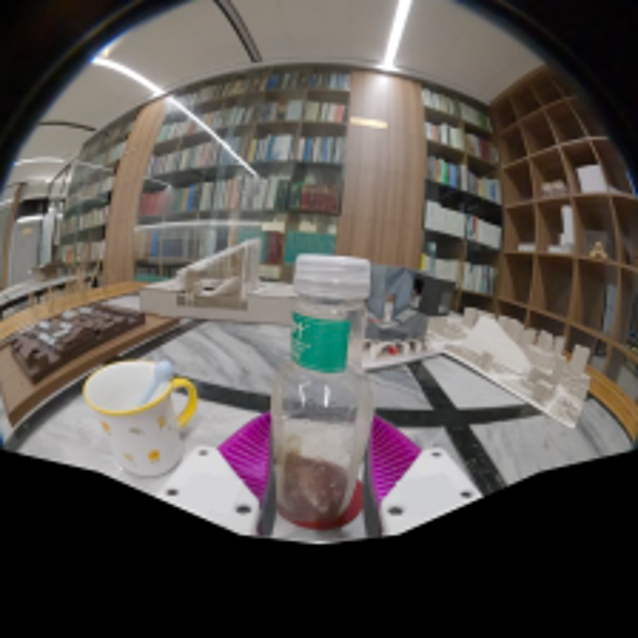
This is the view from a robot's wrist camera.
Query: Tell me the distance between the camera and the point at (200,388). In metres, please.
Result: Around 0.35 m.
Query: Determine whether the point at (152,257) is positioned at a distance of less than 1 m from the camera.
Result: No.
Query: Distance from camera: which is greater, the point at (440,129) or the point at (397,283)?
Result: The point at (440,129).
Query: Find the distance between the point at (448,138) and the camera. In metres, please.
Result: Around 1.73 m.
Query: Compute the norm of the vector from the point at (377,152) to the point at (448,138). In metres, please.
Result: Around 0.85 m.
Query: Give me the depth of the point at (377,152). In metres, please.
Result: Around 1.85 m.
